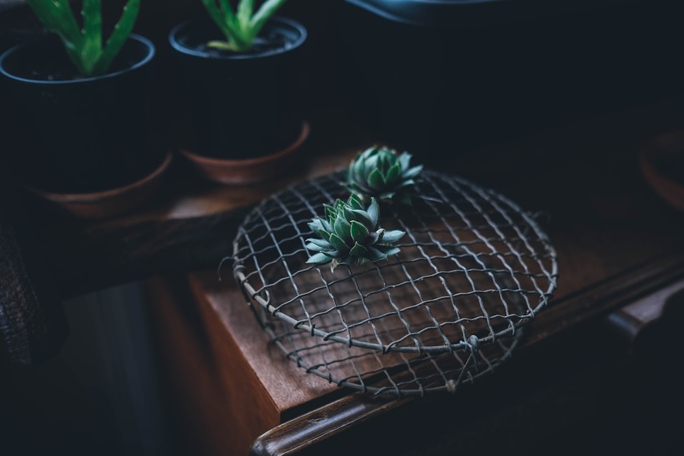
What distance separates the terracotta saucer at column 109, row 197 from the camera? Approx. 0.633 metres.
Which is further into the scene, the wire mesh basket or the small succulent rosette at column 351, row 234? The wire mesh basket.
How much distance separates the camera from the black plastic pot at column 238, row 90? Approx. 0.638 metres.
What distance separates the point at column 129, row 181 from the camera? Approx. 0.653 metres.
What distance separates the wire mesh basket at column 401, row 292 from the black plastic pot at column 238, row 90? Approx. 0.201 metres.
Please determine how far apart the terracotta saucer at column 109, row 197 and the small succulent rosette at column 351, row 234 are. Approx. 0.214 metres.
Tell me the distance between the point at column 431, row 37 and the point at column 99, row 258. Approx. 0.304 metres.
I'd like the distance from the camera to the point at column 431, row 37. Approx. 0.616 metres.
